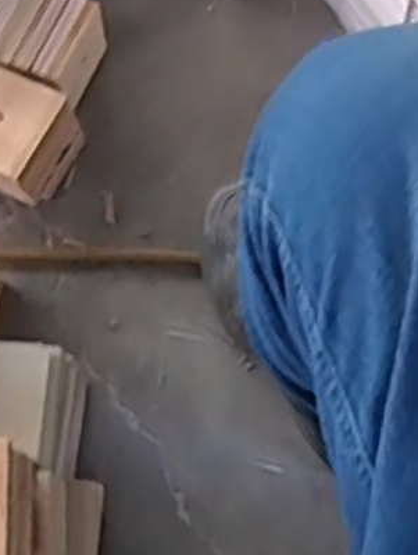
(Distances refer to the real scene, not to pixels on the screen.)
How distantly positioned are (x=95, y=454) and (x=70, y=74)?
347 millimetres

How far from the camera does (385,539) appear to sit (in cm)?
37.0

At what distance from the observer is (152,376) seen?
0.873 metres

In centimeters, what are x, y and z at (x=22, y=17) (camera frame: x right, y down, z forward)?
(-17.7, -24.7, 89.8)

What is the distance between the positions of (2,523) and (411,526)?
0.918 feet

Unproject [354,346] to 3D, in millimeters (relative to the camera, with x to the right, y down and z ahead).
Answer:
(58, 27, 384)

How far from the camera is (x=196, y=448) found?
856 mm

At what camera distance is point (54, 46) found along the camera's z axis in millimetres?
888

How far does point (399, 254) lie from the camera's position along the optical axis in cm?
36.6

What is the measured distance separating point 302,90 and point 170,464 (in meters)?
0.512

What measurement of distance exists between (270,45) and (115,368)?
0.367 metres

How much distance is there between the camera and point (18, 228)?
0.915m

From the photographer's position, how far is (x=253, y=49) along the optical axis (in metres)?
0.972

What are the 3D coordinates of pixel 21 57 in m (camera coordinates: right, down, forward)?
(-0.175, -0.206, 0.889)

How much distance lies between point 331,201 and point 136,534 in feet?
1.713

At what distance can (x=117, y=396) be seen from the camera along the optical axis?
2.843 ft

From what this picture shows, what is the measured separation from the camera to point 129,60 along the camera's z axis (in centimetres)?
97.8
